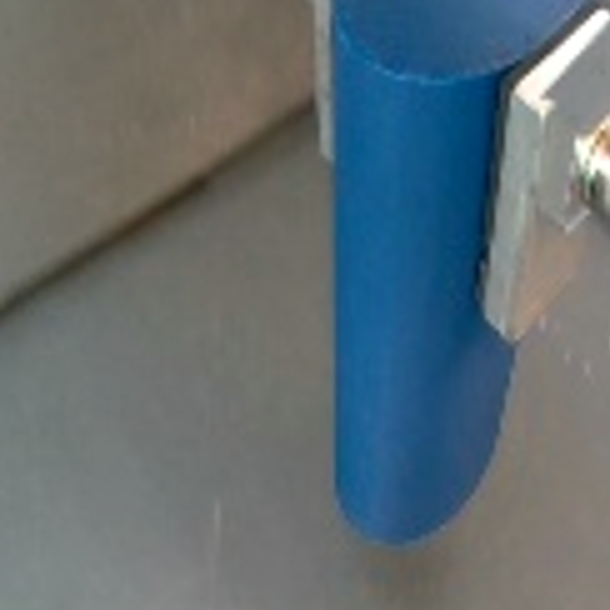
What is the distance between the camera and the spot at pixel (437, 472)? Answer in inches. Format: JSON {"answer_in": 7.0}
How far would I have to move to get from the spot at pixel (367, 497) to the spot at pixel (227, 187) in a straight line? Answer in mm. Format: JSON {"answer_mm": 141}
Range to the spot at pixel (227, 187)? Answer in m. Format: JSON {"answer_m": 0.302}
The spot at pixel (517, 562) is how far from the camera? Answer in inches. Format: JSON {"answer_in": 8.8}
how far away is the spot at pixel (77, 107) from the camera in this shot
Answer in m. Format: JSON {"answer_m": 0.275}
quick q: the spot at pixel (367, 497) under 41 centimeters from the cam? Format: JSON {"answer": true}
